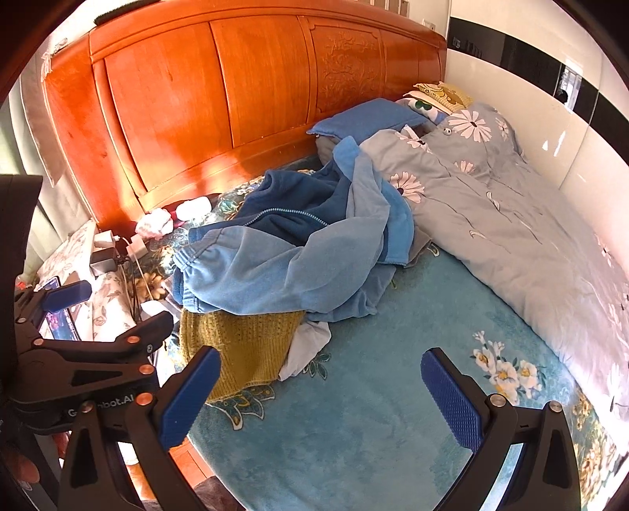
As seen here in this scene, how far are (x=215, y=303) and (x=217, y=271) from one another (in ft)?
0.142

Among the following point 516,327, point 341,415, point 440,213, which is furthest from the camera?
point 440,213

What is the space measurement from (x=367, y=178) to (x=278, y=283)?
34.9 centimetres

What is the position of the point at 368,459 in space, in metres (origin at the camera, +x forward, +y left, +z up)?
(0.294, -0.077, -0.286)

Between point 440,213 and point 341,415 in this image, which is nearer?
point 341,415

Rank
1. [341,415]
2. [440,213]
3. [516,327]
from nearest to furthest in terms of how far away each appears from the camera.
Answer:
[341,415] < [516,327] < [440,213]

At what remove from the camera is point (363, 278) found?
37.7cm

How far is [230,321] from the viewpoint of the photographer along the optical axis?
1.130 ft

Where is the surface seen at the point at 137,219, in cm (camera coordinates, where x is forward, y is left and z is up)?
(49.4, 48.1, 15.1)

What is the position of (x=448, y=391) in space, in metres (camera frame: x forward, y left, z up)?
(0.081, -0.053, -0.047)

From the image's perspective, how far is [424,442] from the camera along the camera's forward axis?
12.17 inches

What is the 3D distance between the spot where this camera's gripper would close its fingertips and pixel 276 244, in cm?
23.8

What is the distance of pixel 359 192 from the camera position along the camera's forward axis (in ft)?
1.541

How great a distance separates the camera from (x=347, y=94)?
0.678 metres

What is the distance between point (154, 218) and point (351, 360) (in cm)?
55.7

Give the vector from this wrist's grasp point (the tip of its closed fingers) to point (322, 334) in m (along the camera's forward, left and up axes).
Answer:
(0.276, -0.004, -0.063)

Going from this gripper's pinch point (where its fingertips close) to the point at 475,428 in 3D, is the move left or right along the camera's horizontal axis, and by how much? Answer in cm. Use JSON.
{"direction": "right", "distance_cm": 5.3}

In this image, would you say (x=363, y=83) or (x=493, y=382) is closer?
(x=493, y=382)

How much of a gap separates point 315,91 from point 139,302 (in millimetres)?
762

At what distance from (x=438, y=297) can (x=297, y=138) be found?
640 millimetres

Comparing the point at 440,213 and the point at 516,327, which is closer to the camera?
the point at 516,327

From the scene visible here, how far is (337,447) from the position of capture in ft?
1.002

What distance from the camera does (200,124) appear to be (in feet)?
1.501

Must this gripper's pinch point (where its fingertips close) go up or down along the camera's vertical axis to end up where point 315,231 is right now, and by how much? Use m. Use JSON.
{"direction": "up", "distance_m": 0.108}

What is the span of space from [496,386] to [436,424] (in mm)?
161

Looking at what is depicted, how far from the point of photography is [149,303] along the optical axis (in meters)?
0.354

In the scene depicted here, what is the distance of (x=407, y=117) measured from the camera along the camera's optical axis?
0.693 metres
